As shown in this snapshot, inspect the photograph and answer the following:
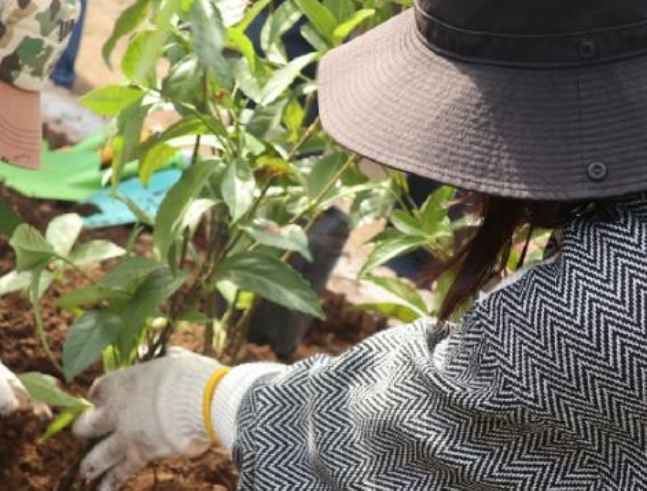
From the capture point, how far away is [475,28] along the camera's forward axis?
1.36m

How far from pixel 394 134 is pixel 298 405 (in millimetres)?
381

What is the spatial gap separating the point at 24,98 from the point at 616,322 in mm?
857

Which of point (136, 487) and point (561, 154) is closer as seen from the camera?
point (561, 154)

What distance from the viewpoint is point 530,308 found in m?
1.38

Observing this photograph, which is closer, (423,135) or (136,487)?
(423,135)

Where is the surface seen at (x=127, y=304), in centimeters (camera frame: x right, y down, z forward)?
(-24, 7, 185)

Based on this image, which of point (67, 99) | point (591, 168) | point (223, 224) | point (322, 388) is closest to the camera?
point (591, 168)

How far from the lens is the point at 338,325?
2.81 m

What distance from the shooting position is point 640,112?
4.34 feet

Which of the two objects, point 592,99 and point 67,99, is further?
point 67,99

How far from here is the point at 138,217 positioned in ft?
6.42

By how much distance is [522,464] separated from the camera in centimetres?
144

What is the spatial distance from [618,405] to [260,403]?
0.44 meters

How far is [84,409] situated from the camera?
1.90 meters

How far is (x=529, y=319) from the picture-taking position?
54.4 inches

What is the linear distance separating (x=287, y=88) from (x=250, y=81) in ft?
0.21

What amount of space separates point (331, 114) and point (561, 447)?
38cm

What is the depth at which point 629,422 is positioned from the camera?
1.38 metres

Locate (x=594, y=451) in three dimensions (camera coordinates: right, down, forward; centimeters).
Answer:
(25, 19, 142)

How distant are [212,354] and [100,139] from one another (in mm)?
822

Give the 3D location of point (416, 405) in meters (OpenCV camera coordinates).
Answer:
(0.09, 0.15, 1.49)

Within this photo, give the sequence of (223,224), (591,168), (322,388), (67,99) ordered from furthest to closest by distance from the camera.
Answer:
(67,99)
(223,224)
(322,388)
(591,168)
